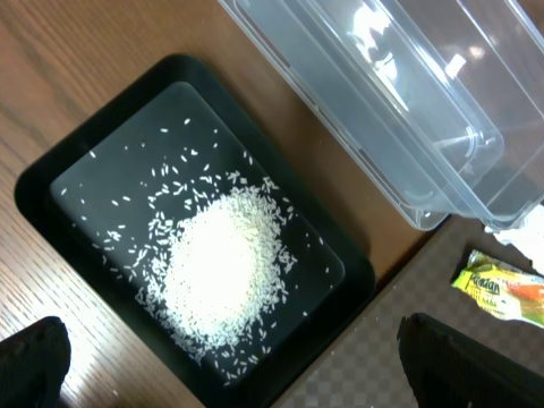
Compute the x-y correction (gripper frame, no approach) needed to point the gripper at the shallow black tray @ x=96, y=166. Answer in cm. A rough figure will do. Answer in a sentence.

In the gripper's frame, pointing the fingers straight at the shallow black tray @ x=96, y=166 calls for a shift of 12 cm left and 4 cm down.

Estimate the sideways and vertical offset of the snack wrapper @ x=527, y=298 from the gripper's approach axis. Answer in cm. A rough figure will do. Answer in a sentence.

To center the snack wrapper @ x=527, y=298 on the tool axis, the gripper moves 31 cm right and 18 cm down.

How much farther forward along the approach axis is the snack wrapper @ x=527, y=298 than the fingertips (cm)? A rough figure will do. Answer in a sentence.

Counting only the direction the gripper points, the snack wrapper @ x=527, y=298 is ahead of the jaw tips by 23 cm.

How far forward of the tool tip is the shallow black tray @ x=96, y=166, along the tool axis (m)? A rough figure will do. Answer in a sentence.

In the pointing direction, the distance still to close between the jaws and the shallow black tray @ x=96, y=166 is 0.24 m.

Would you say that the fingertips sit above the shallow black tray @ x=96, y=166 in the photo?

No.

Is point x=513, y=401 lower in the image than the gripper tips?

Yes.

